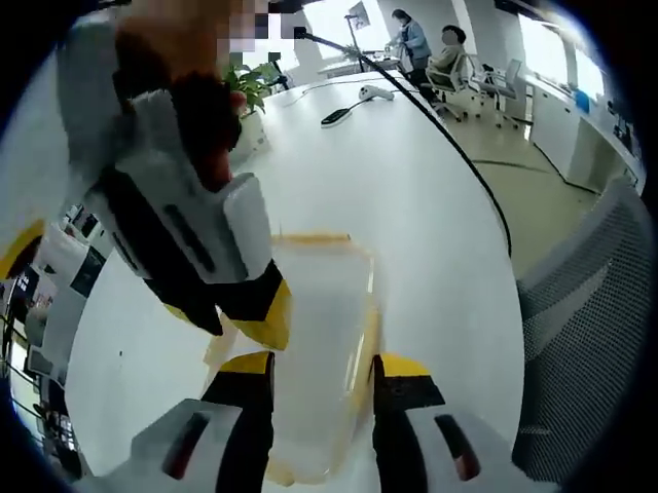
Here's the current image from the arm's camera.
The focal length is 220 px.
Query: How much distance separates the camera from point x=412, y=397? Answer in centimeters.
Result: About 6.2 cm
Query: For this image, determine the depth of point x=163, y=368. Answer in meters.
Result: About 0.216 m
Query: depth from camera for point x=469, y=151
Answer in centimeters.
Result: About 156.8 cm
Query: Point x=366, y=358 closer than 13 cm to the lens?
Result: No
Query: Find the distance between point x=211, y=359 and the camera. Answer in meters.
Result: About 0.208 m
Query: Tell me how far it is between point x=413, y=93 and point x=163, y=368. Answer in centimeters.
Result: About 99.1 cm
